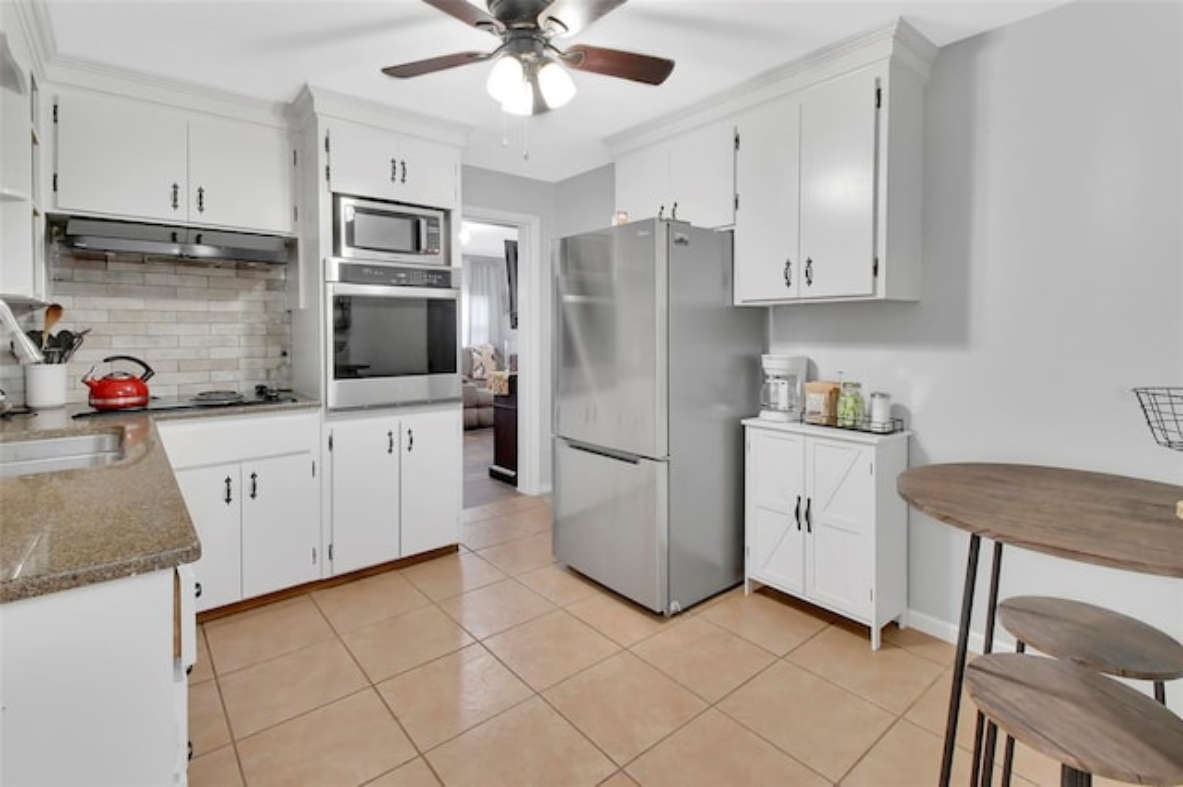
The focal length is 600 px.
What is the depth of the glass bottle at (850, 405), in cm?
263.9
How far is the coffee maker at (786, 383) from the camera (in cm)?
287.7
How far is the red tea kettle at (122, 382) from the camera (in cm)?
259.6
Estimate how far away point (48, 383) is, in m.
2.557
